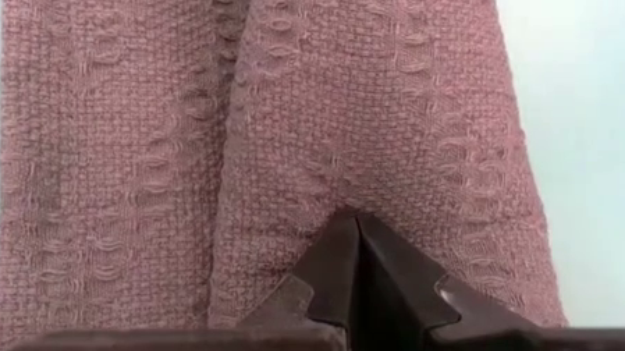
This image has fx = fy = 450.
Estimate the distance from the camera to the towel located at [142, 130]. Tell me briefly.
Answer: 11.2 centimetres or so.
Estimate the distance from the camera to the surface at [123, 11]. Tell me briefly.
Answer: 11.1 centimetres or so.
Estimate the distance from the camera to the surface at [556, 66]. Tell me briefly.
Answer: 17.2 centimetres or so.
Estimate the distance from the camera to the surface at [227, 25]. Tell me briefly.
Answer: 11.8 centimetres or so.
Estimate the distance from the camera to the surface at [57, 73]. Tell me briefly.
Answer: 10.9 centimetres or so.
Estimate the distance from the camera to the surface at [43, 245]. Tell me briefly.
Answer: 10.9 centimetres or so.
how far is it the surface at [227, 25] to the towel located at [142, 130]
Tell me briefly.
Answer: Straight line: 3.5 centimetres.
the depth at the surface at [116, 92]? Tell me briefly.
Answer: Looks like 11.1 centimetres.
